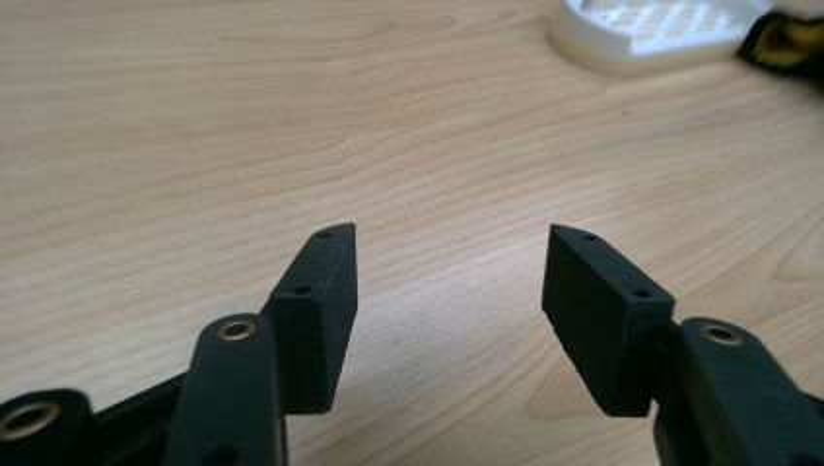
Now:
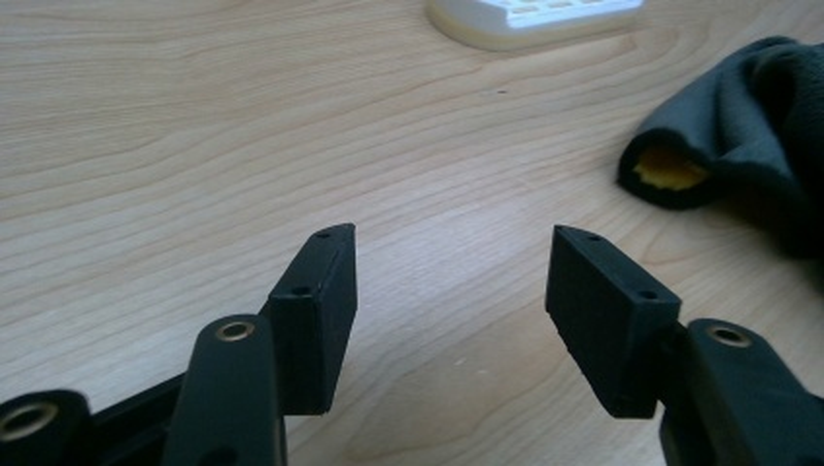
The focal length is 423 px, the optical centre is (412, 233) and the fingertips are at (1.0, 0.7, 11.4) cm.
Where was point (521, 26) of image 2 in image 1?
[641, 51]
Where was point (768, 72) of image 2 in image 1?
out of view
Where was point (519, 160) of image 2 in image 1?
[648, 175]
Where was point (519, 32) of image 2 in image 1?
[640, 57]
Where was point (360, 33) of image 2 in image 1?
[492, 56]
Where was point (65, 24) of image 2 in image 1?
[257, 45]
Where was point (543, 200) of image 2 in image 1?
[673, 214]
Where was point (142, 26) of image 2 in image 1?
[315, 46]
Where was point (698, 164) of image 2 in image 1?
out of view
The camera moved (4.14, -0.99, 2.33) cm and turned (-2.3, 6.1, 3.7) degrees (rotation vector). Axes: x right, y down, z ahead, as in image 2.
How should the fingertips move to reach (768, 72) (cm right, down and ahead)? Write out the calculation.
In image 1: out of view, so can't triangulate
Depth by eye ≈ 17.5 cm
Right of the camera ≈ 14.9 cm
Down from the camera ≈ -6.7 cm
From the fingertips = (right, down, depth) − fingertips = (14.9, -6.7, 17.5) − (1.0, 0.7, 11.4) = (13.9, -7.4, 6.1) cm
Between the fingers? no
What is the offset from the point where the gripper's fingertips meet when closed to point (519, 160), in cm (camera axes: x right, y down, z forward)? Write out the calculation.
In image 1: (648, 175)
Lens distortion: small
With the camera's turn undone = (648, 175) rotated by (2.3, -6.1, -3.7) degrees = (589, 148)
Parallax in x = 589 − 519 = 70 px
Pixels from centre = 589 − 412 = 177 px
Depth = (focal length × move right − pixels from centre × move ahead) ÷ parallax = (423 × 4.14 − 177 × 2.33) ÷ 70 = (1751.22 − 412.41) ÷ 70 = 1338.81 ÷ 70 = 19.1 cm
Right of the camera = (x − centre x) × depth ÷ focal length = (519 − 412) × 19.1 ÷ 423 = 4.8 cm
Down from the camera = (y − centre y) × depth ÷ focal length = (160 − 233) × 19.1 ÷ 423 = -3.3 cm
From the fingertips = (right, down, depth) − fingertips = (4.8, -3.3, 19.1) − (1.0, 0.7, 11.4) = (3.8, -4.0, 7.7) cm
Between the fingers? no
